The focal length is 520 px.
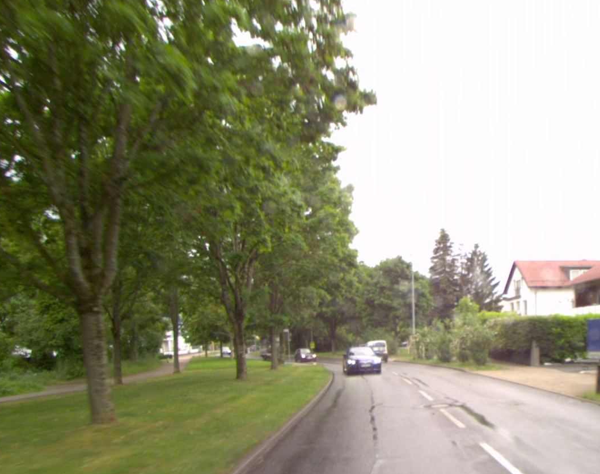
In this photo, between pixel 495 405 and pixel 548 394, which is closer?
pixel 495 405

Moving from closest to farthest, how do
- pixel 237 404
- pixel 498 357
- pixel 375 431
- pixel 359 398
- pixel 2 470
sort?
pixel 2 470 < pixel 375 431 < pixel 237 404 < pixel 359 398 < pixel 498 357

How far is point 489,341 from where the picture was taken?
25.4m

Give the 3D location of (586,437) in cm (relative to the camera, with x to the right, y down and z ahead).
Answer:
(443, 301, 686)

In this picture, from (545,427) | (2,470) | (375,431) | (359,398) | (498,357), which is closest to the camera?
(2,470)

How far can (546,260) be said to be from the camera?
56784mm

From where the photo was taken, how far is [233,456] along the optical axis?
740cm

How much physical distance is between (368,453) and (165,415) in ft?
20.7

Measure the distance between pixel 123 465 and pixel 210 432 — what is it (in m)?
2.60

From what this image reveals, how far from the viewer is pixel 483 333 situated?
24989 mm

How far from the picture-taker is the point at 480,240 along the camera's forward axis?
67.6 m

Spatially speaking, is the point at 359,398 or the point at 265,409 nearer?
the point at 265,409

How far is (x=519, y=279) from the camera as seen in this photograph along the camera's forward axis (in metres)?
57.5

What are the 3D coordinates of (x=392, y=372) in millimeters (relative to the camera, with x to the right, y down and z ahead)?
(5004, 7089, 26539)

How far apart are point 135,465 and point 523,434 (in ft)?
19.4

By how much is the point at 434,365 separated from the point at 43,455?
2634 centimetres

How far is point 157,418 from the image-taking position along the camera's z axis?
1172cm

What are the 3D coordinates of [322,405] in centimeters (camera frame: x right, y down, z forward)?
(67, 458, 1390)

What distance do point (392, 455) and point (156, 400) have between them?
999 centimetres

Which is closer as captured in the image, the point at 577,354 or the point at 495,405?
the point at 495,405

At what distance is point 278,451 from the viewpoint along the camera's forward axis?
26.7ft

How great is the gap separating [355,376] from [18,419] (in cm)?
1553

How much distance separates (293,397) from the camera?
14827 mm
